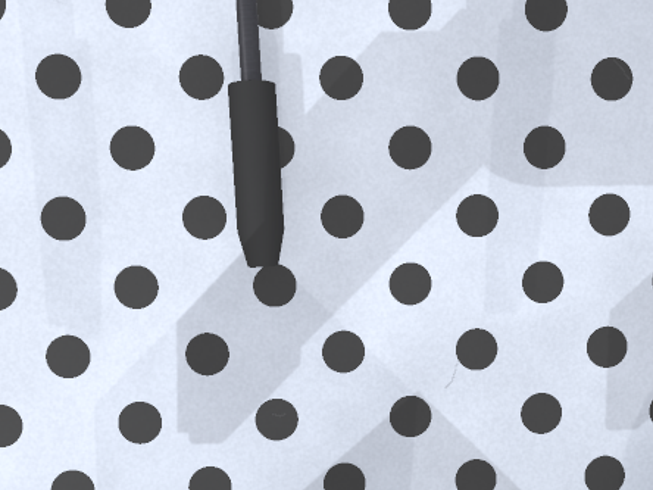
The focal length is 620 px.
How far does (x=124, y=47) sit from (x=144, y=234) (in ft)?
0.121

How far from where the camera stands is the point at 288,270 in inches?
5.02

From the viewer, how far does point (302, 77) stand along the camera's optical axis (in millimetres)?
126

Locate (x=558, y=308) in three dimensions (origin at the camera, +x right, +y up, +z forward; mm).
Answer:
(49, -13, 129)

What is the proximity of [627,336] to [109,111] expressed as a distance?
11.6 cm

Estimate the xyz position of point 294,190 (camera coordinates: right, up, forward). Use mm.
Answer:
(-6, 11, 127)

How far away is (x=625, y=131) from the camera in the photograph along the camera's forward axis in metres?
0.127

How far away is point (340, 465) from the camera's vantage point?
0.129m

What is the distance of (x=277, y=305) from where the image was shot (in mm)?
128

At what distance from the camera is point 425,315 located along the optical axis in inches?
5.05

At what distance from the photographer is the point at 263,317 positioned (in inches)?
5.03

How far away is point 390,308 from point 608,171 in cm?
5.3

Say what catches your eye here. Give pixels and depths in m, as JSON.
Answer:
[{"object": "plug", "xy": [255, 144], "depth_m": 0.117}]

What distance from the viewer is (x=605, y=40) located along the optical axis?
127 millimetres
